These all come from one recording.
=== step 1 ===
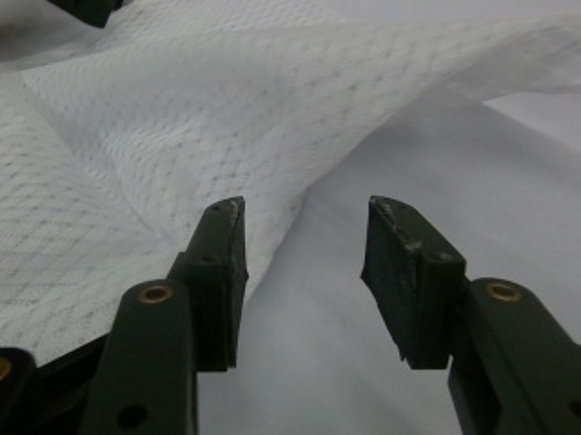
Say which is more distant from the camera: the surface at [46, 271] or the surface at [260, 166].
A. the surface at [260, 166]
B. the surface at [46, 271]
A
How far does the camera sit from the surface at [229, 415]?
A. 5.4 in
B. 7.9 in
A
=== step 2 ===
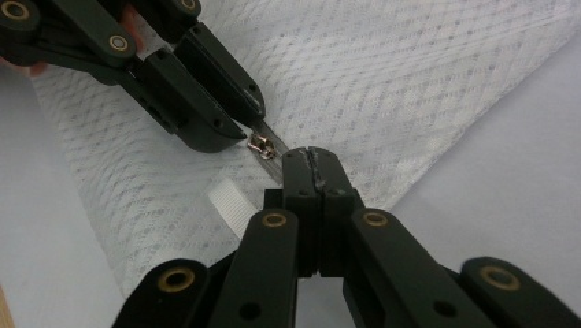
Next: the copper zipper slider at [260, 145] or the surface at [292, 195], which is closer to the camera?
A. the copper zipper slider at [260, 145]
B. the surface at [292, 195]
B
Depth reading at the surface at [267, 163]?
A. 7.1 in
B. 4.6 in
B
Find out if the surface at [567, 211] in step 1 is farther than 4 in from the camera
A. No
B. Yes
B
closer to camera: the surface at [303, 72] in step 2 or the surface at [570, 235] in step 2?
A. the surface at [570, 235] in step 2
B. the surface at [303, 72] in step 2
A
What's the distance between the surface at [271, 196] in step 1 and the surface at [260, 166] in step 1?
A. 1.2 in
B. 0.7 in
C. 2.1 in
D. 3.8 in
B
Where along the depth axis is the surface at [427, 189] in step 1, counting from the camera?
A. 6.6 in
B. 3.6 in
A
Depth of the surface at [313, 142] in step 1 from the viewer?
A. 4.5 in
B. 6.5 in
B
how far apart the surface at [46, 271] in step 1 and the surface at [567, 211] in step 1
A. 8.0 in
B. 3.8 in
A
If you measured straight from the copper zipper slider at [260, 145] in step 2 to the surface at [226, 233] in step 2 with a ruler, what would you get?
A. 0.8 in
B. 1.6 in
B
